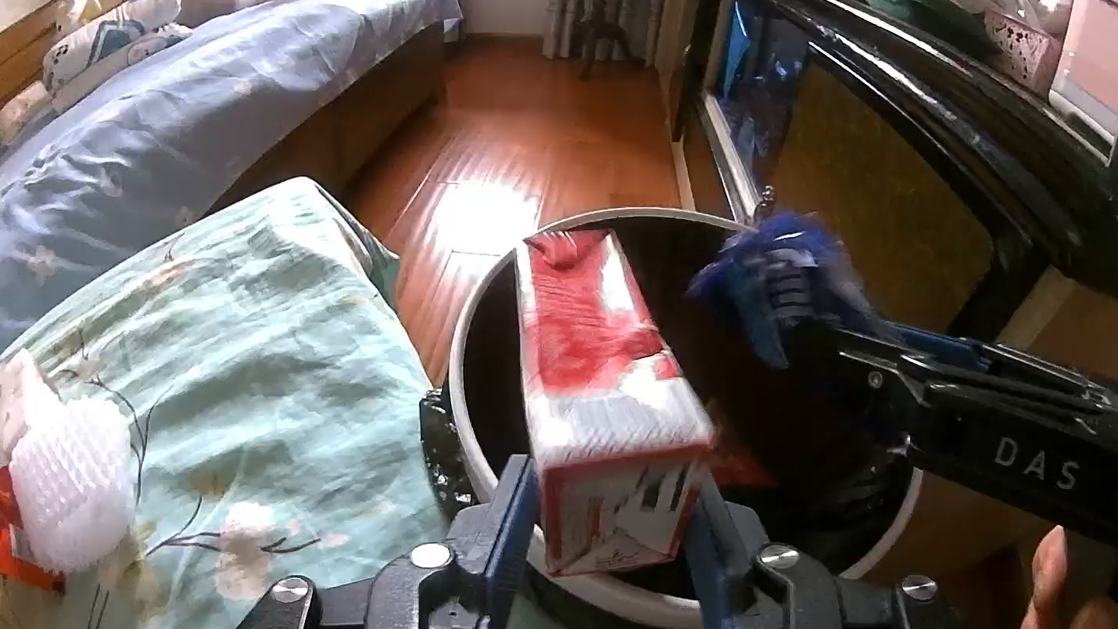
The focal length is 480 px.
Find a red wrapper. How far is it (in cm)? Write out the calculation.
Location: (618, 425)
Edges: (526, 409), (689, 387)
Size in the image = sqrt((689 - 526)^2 + (409 - 387)^2) = 164 px
Physical size ≈ 3.2 cm
Distance from the camera = focal length * physical size / size in the image = 480 * 3.2 / 164 = 9.4 cm
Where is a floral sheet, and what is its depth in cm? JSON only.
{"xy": [254, 351], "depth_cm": 19.8}
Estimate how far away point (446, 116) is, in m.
1.500
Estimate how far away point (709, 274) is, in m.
0.162
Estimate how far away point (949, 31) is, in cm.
37.4
